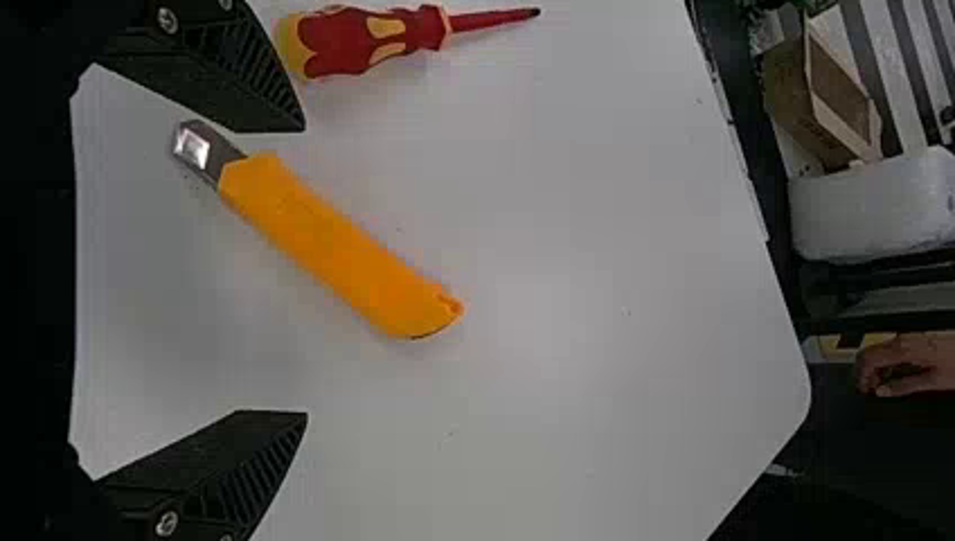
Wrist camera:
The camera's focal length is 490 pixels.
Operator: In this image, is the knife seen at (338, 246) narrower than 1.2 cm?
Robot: No
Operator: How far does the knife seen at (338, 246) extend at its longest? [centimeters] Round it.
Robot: About 15 cm
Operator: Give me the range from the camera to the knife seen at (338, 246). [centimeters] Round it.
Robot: About 22 cm
